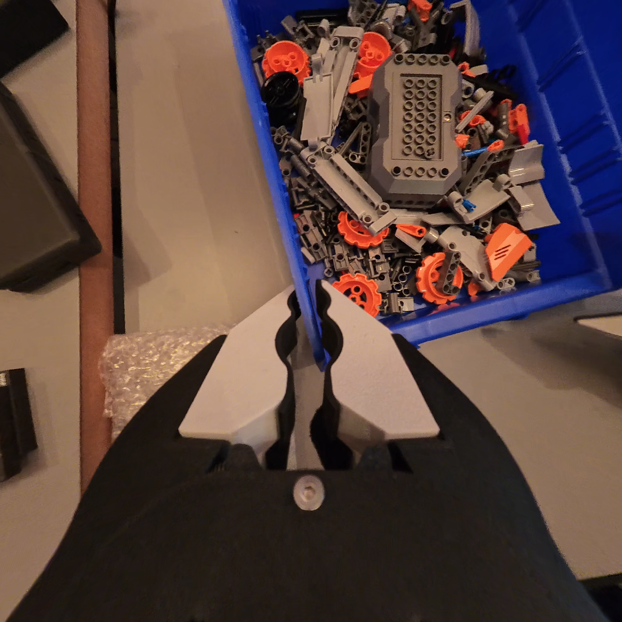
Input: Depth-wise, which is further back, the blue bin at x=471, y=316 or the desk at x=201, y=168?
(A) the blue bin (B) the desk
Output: B
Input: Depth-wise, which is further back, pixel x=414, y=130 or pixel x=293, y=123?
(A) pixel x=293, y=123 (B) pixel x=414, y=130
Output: A
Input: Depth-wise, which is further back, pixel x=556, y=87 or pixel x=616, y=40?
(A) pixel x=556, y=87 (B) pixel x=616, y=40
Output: A
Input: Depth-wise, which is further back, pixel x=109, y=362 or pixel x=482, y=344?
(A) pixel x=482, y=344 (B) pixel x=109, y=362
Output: A
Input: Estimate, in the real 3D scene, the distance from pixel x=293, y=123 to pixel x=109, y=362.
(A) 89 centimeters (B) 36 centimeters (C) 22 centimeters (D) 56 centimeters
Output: C
